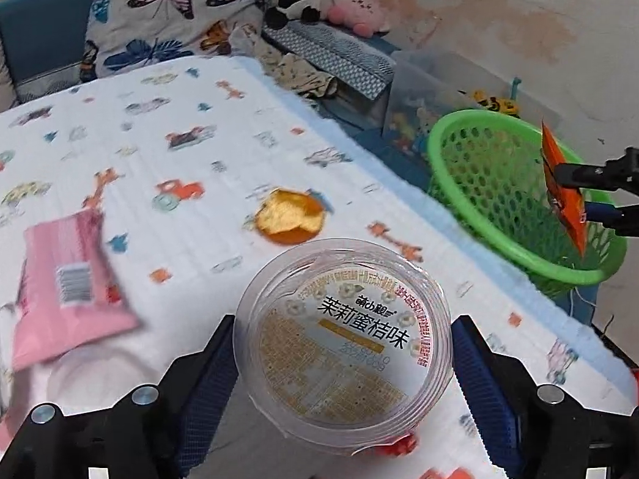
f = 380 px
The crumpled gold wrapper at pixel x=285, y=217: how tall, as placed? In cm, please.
2.3 centimeters
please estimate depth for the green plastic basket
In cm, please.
51.9 centimeters
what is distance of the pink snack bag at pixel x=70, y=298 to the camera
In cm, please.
16.4 centimeters
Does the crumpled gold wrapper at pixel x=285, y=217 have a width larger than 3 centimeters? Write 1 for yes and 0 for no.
1
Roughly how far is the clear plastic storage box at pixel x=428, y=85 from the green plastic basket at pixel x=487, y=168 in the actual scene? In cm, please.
40.5 centimeters
